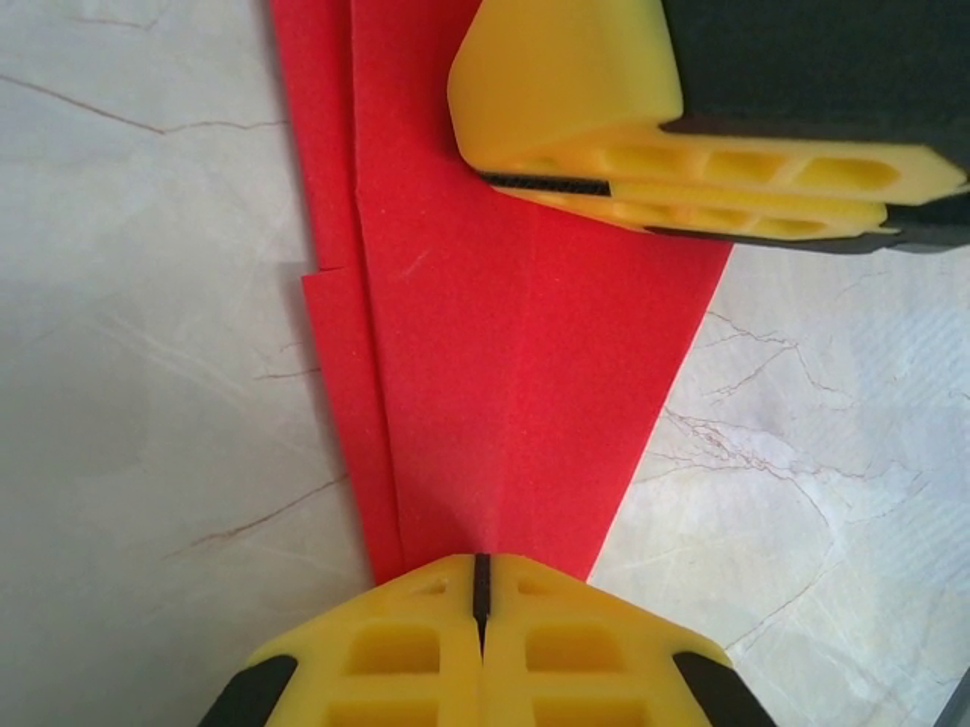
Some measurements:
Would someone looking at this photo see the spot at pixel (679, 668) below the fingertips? Yes.
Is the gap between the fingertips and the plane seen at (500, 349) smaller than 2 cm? No.
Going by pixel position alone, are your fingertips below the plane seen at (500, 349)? Yes.
